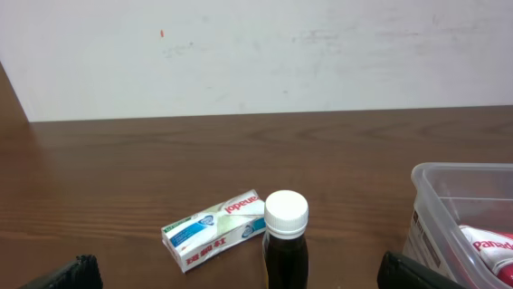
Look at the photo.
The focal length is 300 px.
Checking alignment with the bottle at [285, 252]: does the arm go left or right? Right, that's it.
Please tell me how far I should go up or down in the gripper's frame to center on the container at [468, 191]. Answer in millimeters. Move the gripper 59 mm down.
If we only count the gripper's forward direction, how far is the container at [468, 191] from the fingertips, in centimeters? Still 14.3 cm.
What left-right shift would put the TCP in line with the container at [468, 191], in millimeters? Estimate: 203 mm right.
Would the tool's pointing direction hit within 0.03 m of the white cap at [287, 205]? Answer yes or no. no
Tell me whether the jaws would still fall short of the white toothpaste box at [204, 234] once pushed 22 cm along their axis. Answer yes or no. no
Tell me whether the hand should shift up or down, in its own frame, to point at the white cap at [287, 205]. Go down.
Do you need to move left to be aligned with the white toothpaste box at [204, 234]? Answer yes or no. yes
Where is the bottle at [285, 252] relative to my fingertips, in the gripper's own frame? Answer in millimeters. Go 37 mm right, 70 mm down and 82 mm forward.
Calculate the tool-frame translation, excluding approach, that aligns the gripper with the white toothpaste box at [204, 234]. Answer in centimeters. Move 2.6 cm left and 11.7 cm down.
